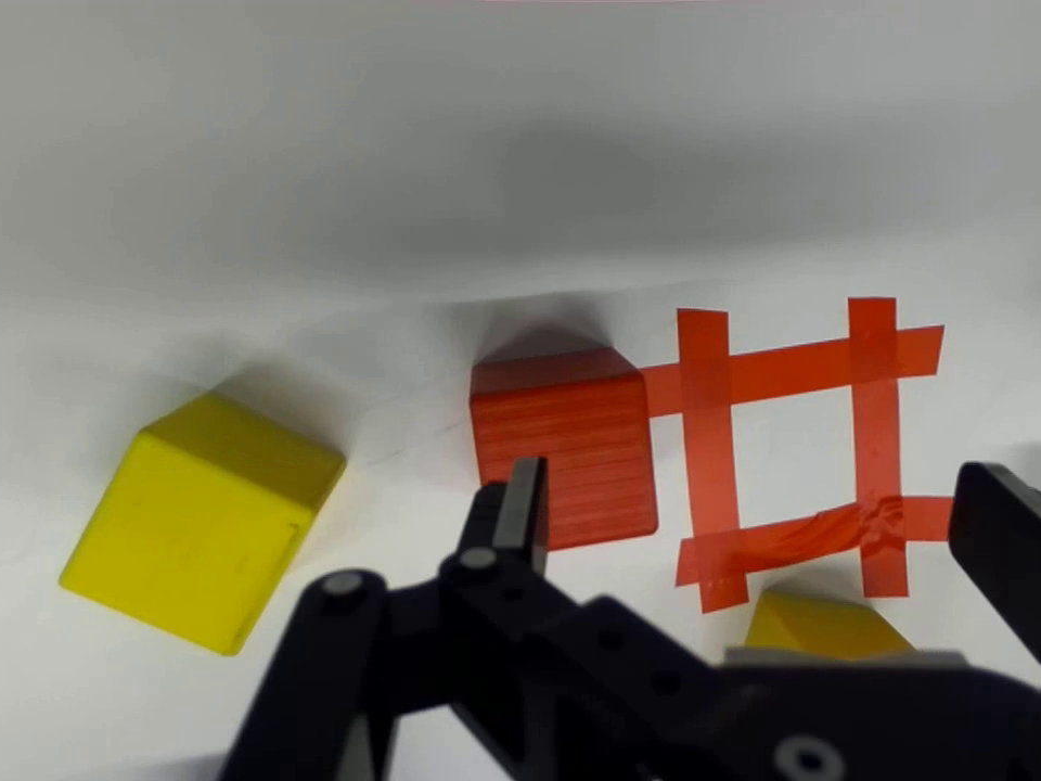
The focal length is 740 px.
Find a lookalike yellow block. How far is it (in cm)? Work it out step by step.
Position in the image: (221, 484)
Edge pixels: (148, 623), (259, 415)
Span in the image = sqrt((259 - 148)**2 + (623 - 415)**2) = 236 px
Actual span ~ 6.6 cm
Distance from the camera = focal length * actual span / span in the image = 740 * 6.6 / 236 = 20.7 cm
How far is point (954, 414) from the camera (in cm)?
28.1
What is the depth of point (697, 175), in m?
0.249
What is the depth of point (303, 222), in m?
0.233
